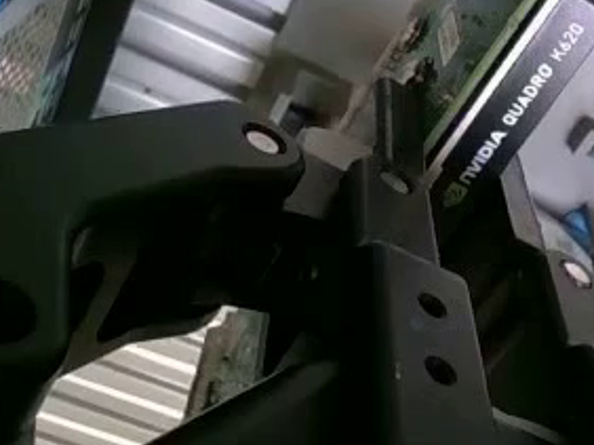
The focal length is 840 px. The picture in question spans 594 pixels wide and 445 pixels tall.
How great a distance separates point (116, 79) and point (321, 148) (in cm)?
28.9

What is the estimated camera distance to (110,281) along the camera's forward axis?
9.7 cm

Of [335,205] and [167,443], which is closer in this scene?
[167,443]

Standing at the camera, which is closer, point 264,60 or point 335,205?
point 335,205

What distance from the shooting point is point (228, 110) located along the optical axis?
112 mm

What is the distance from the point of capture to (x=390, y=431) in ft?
0.235

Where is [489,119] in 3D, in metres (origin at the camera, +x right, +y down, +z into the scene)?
(0.031, -0.017, 0.130)

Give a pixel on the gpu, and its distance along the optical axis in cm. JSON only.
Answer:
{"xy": [523, 22], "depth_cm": 12.3}

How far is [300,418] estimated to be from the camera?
0.079 m

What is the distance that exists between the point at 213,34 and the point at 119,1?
0.044 m

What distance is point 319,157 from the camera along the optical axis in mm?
126

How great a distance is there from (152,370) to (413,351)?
0.437 meters

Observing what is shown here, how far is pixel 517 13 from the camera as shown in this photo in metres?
0.126

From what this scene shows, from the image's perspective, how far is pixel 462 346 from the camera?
86 millimetres

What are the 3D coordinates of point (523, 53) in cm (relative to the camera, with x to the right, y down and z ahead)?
(3.5, -2.6, 12.4)

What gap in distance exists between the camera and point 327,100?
14.53 inches

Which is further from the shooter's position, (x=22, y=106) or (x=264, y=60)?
(x=264, y=60)

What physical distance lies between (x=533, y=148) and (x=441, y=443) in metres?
0.332
